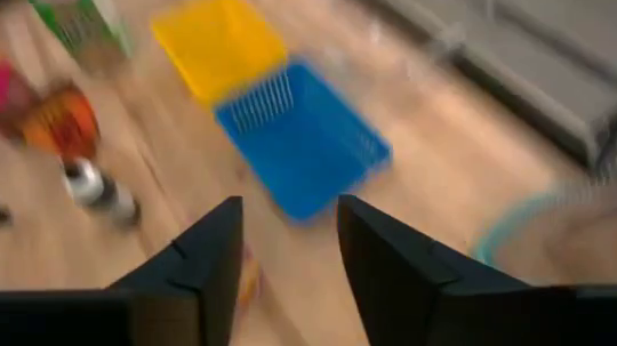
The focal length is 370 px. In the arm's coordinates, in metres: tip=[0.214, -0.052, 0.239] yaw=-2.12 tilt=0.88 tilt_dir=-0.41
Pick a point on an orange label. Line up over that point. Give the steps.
Orange label: pixel (61, 123)
Spot straight below the gripper: (323, 311)
Error right in the picture: about -0.255 m
Error up in the picture: about 0.178 m
Picture right, in the arm's axes = (cos(yaw), sin(yaw)) = (cos(-2.12), sin(-2.12)) = (-0.522, -0.853)
Picture up, in the arm's axes = (-sin(yaw), cos(yaw)) = (0.853, -0.522)
Move = error right * picture right + error up * picture up = -0.255 * (-0.522, -0.853) + 0.178 * (0.853, -0.522) = (0.285, 0.125) m
Goal = tip + move = (0.214, -0.052) + (0.285, 0.125) = (0.499, 0.073) m
Distance to move = sqrt(0.285^2 + 0.125^2) = 0.311 m
Lined up before moving (within 0.02 m)? 0.311 >= 0.02, so no
